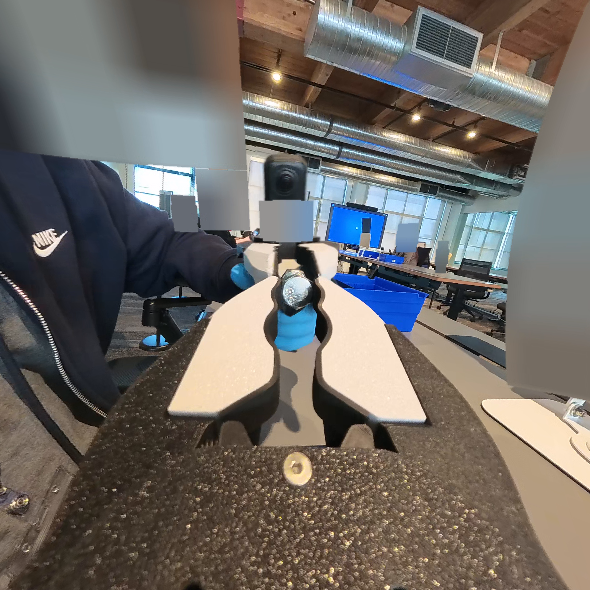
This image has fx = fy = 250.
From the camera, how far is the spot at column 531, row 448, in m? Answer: about 0.282m
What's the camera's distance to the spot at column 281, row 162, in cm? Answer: about 24.5cm
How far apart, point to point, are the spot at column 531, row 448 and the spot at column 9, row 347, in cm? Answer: about 52.5cm
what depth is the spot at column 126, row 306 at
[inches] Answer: about 98.2in
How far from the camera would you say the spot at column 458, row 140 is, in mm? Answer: about 4617mm
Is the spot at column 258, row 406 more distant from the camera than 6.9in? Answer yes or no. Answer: no
